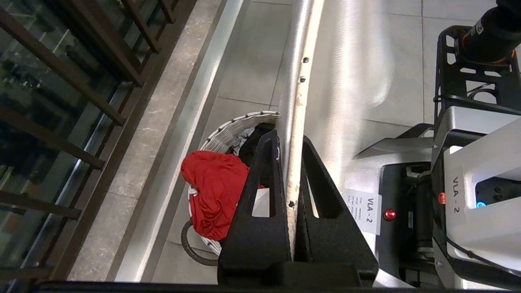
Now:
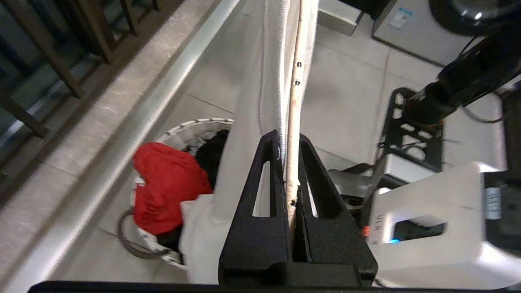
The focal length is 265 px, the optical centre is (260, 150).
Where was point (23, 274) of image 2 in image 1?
out of view
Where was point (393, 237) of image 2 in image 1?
[476, 201]
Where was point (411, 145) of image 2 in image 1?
[477, 90]
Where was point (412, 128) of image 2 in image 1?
[474, 71]
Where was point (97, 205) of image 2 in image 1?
[161, 221]
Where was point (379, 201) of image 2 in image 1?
[451, 162]
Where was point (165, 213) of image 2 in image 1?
[222, 217]
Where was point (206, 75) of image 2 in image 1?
[232, 74]
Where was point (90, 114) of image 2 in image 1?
[135, 138]
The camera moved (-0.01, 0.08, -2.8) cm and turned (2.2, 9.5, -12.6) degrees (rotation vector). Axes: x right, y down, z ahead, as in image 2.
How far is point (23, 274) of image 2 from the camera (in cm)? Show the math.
Same point in image 1: out of view, so can't triangulate
Estimated depth: about 63.3 cm
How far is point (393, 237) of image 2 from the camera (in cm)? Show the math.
Same point in image 1: (476, 201)
Lens distortion: small
With the camera's turn undone = (476, 201) rotated by (-2.2, -9.5, 12.6) degrees = (398, 243)
Shift in y = 243 - 237 = 6 px, too small to triangulate
Estimated depth: about 55.3 cm
